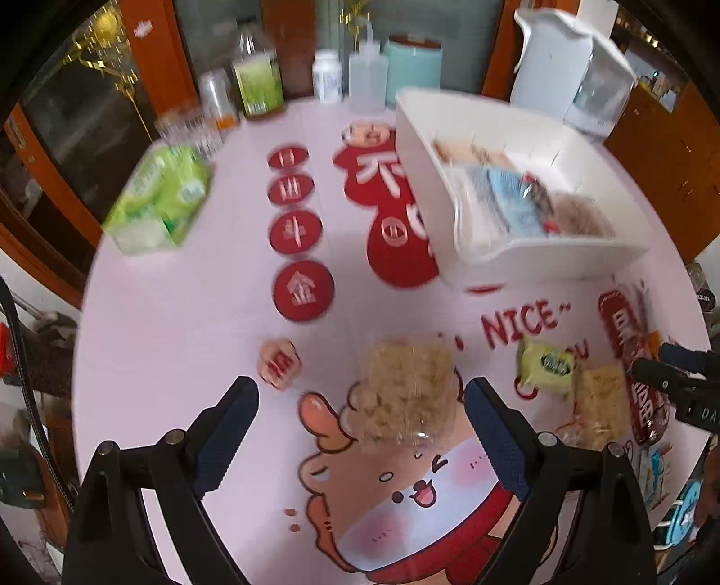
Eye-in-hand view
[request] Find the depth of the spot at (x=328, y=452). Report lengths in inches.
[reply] Roughly 7.4 inches.
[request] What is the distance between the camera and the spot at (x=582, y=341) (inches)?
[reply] The depth is 8.9 inches.
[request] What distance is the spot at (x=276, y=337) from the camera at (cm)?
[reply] Approximately 22.4 centimeters.
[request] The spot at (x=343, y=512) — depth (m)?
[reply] The spot at (x=343, y=512) sits about 0.167 meters away.
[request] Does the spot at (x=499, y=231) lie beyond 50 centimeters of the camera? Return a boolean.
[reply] false
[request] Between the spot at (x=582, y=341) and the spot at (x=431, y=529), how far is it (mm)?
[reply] Roughly 239 millimeters in a straight line.
